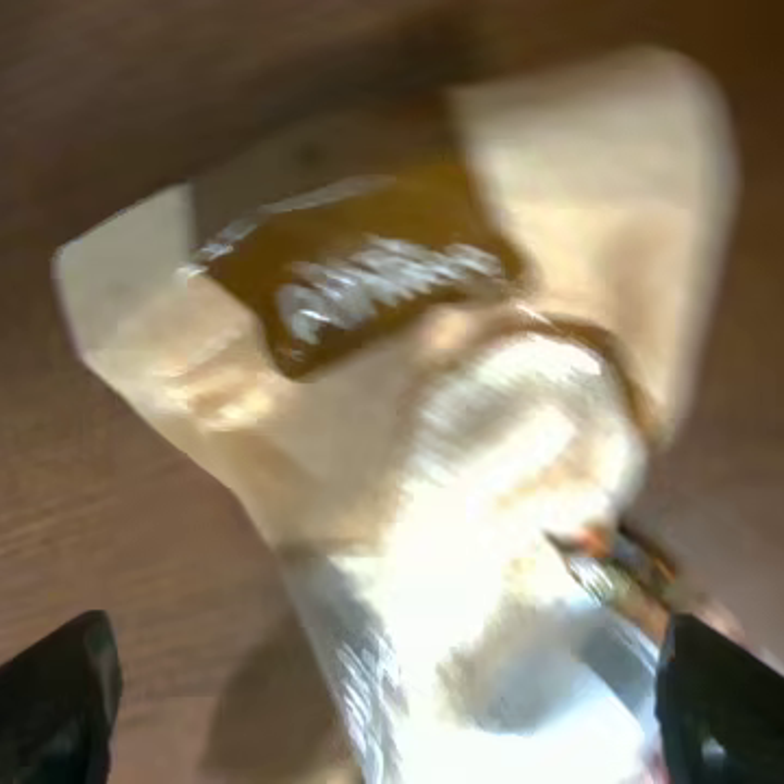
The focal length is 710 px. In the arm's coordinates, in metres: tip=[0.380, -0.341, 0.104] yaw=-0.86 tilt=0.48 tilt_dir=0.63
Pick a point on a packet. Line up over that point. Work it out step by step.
Packet: pixel (388, 314)
Where the gripper would land: (379, 558)
Gap right in the picture: about 0.002 m
Gap up in the picture: about 0.056 m
Picture right, in the arm's axes = (cos(yaw), sin(yaw)) = (cos(-0.86), sin(-0.86)) = (0.652, -0.758)
Picture up, in the arm's axes = (-sin(yaw), cos(yaw)) = (0.758, 0.652)
Move = gap right * picture right + gap up * picture up = 0.002 * (0.652, -0.758) + 0.056 * (0.758, 0.652) = (0.044, 0.035) m
Goal = tip + move = (0.380, -0.341) + (0.044, 0.035) = (0.424, -0.306) m
Distance to move = sqrt(0.044^2 + 0.035^2) = 0.056 m
Lined up before moving (within 0.02 m)? 0.056 >= 0.02, so no
